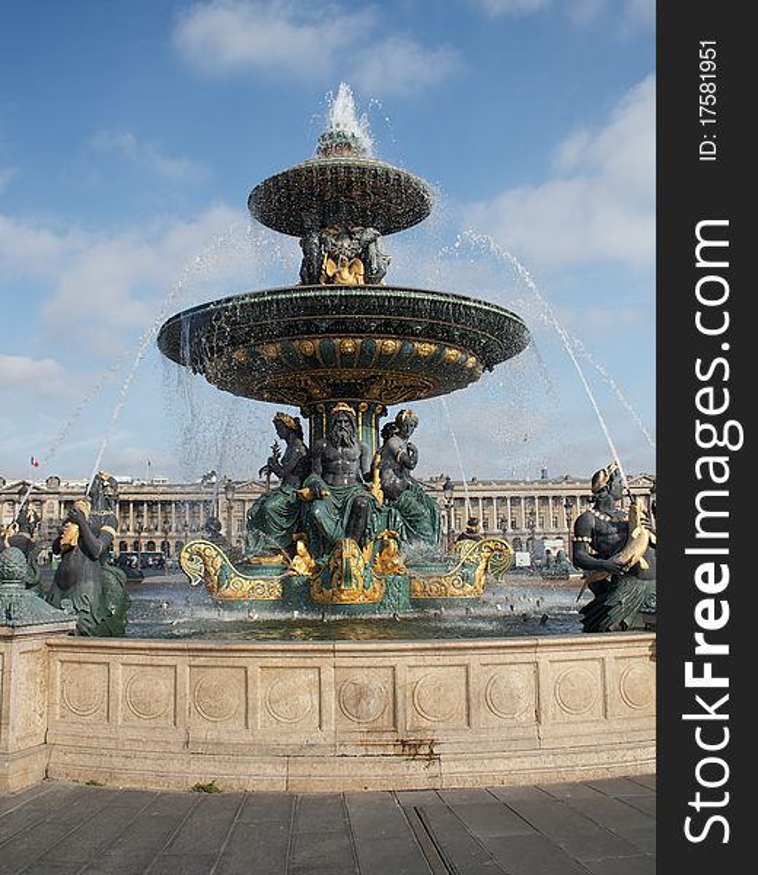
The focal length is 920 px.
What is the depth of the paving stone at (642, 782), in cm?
639.1
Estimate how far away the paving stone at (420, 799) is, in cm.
597.7
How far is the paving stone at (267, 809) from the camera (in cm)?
577.7
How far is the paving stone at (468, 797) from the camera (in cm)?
600.8
